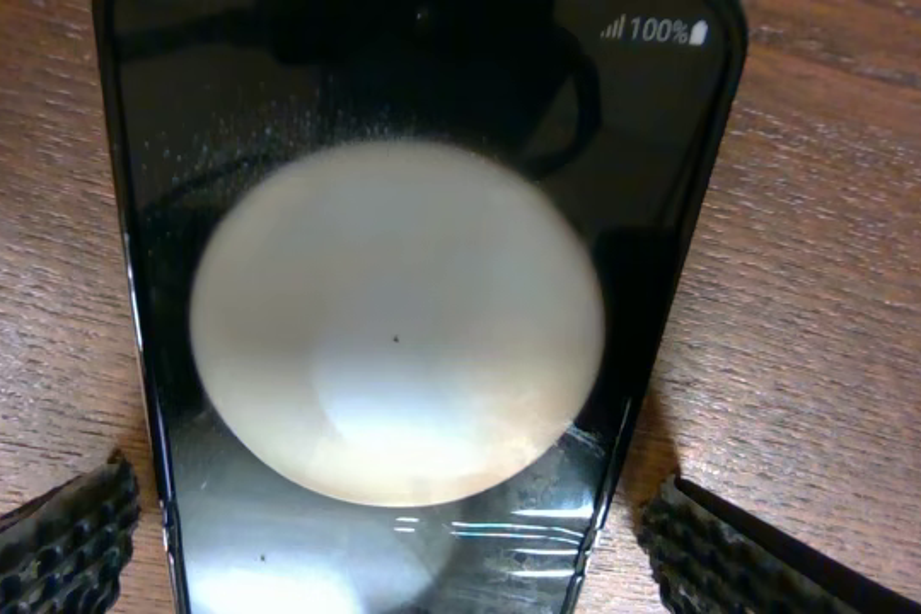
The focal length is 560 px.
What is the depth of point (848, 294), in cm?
8.0
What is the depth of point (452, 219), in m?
0.071
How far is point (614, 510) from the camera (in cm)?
9.7
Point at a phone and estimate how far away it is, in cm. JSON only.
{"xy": [577, 87], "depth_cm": 6.6}
